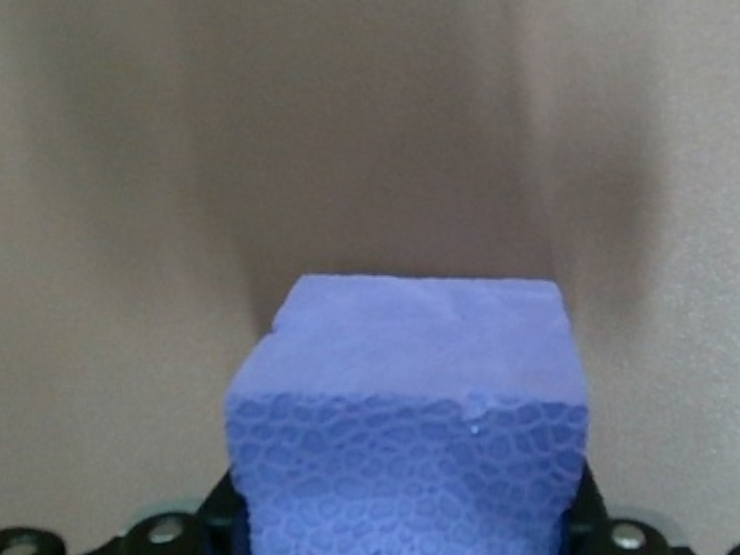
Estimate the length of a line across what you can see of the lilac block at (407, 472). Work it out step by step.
Actual size: about 5.5 cm
Opposite edges: (232, 472), (581, 472)
Apparent size = 581 - 232 = 349 px
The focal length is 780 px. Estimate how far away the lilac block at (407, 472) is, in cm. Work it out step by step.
Distance = focal length * actual size / apparent size = 780 * 5.5 / 349 = 12.3 cm
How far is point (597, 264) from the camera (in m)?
0.171
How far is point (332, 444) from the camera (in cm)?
12.1
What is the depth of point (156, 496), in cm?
20.2
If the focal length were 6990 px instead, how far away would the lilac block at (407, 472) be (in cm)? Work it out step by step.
Distance = focal length * actual size / apparent size = 6990 * 5.5 / 349 = 110.2 cm
